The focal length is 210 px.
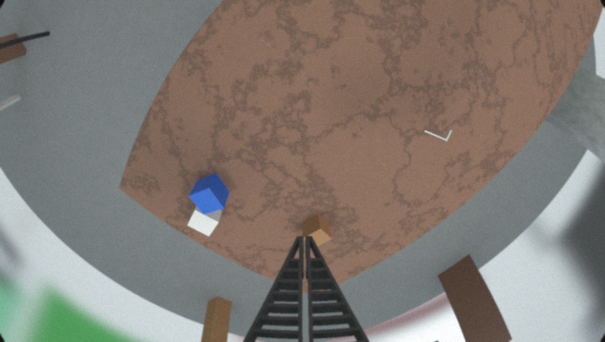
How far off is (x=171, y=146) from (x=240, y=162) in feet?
0.33

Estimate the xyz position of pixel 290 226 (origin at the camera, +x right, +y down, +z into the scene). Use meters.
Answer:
(-0.019, 0.090, 0.338)

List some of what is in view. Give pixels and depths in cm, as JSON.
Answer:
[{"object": "cube", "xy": [210, 194], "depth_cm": 25.0}, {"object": "hex key", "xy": [437, 135], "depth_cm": 25.8}, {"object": "block", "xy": [204, 221], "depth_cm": 29.1}]

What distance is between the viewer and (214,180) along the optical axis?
0.26 metres

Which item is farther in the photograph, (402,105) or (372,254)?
(372,254)

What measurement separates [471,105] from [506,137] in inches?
5.42

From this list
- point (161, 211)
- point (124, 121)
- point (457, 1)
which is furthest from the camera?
point (124, 121)

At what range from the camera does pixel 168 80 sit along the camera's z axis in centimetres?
20.3

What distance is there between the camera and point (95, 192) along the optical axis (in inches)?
55.15

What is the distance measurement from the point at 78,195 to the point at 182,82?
2647 mm

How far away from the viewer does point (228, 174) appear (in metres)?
0.28

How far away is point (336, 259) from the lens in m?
0.40

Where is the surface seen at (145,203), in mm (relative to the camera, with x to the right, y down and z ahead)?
(-276, 57, 301)

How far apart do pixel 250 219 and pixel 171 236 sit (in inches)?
74.70

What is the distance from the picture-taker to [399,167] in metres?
0.29

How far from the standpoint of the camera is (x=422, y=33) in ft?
0.61

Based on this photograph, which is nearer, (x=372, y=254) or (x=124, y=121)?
(x=372, y=254)

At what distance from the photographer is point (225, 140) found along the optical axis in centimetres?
25.1
